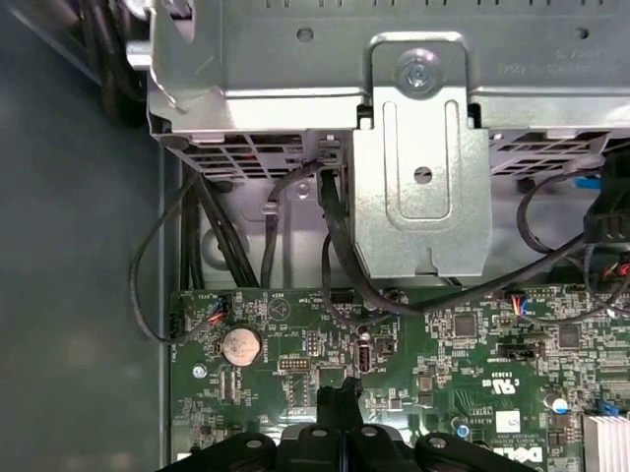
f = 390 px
depth to the coin battery located at (239, 344) = 0.209 m
the point at (314, 433) range from camera = 0.105 m
camera-to-metal drive cage located at (422, 147) distance = 0.137 m
range delta the point at (331, 164) minus the point at (27, 295) = 0.048 m
the coin battery located at (239, 344) / the metal drive cage located at (422, 147) distance = 0.138 m
Euclidean the point at (27, 295)–the point at (331, 164) = 0.111 m
the point at (177, 303) rearward offset from the point at (434, 271) = 0.079 m
the point at (226, 167) depth = 0.198 m
